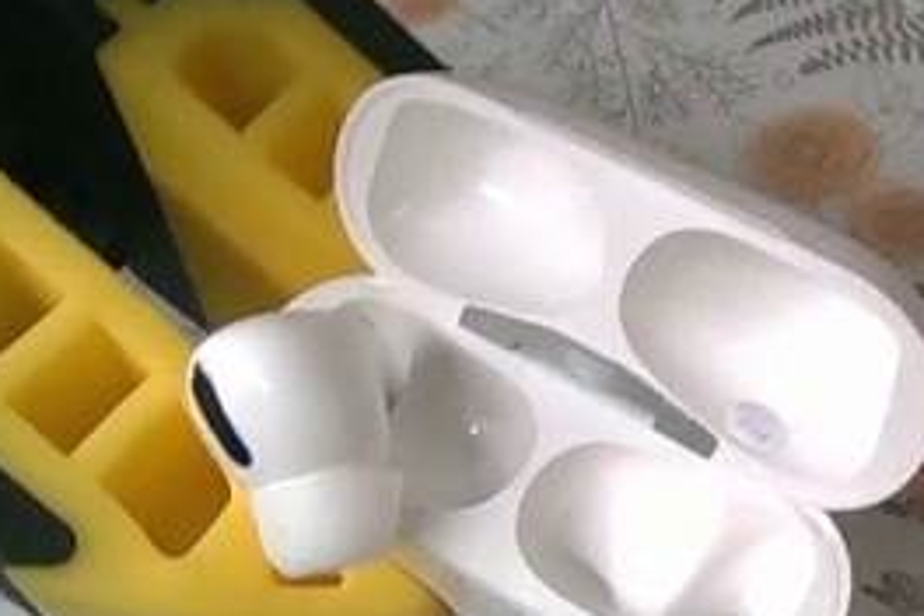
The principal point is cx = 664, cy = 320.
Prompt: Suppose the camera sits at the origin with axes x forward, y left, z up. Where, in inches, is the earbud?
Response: [4.5, 1.2, -0.2]

